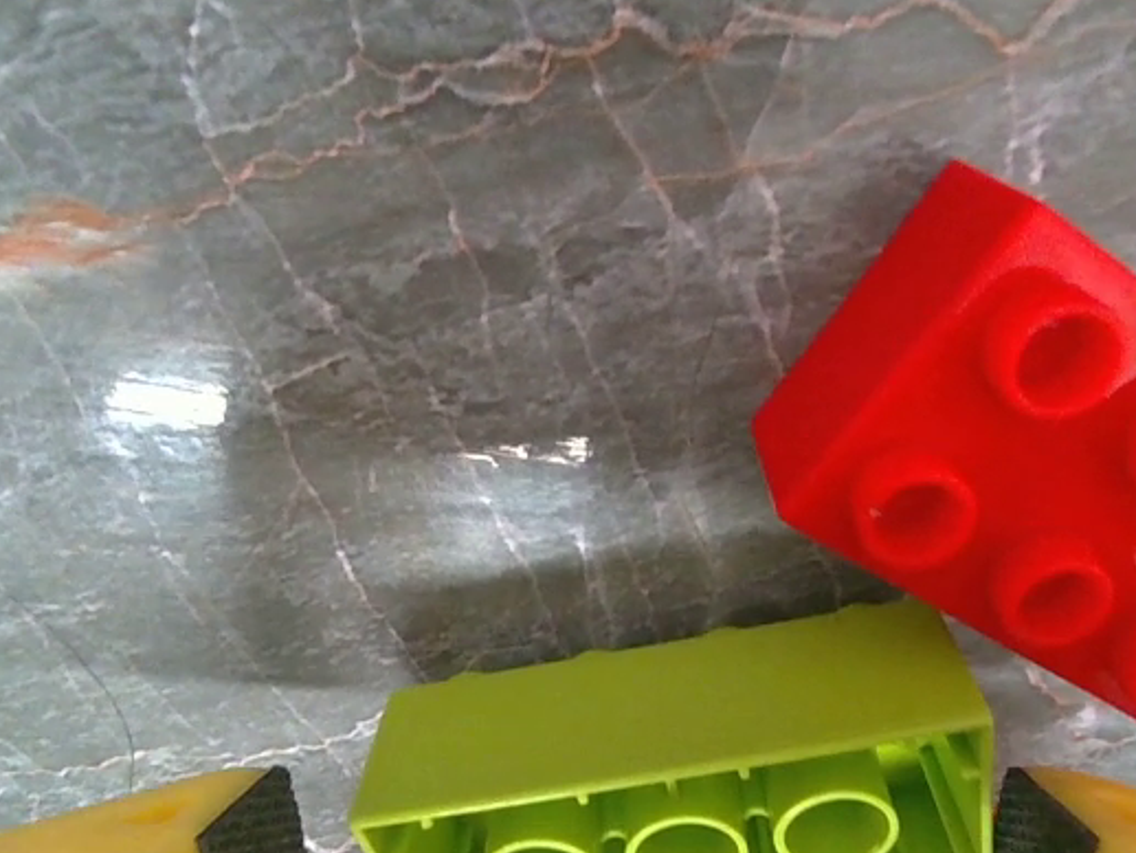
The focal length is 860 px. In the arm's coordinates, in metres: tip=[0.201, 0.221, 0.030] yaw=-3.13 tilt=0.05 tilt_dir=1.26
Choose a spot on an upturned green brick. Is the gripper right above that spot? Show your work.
Upturned green brick: at (677, 777)
Spot straight below the gripper: (645, 806)
Offset right in the image ≈ 0.004 m
Offset up in the image ≈ 0.011 m
Image right, in the arm's axes = (cos(yaw), sin(yaw)) = (cos(-3.13), sin(-3.13)) = (-1.000, -0.012)
Image up, in the arm's axes = (-sin(yaw), cos(yaw)) = (0.012, -1.000)
Move = offset right × image right + offset up × image up = 0.004 × (-1.000, -0.012) + 0.011 × (0.012, -1.000) = (-0.004, -0.011) m
Goal = tip + move = (0.201, 0.221) + (-0.004, -0.011) = (0.197, 0.210) m
Length of the move = √((-0.004)² + (-0.011)²) = 0.012 m
Lined up (within 0.02 m)? 0.012 < 0.02, so yes
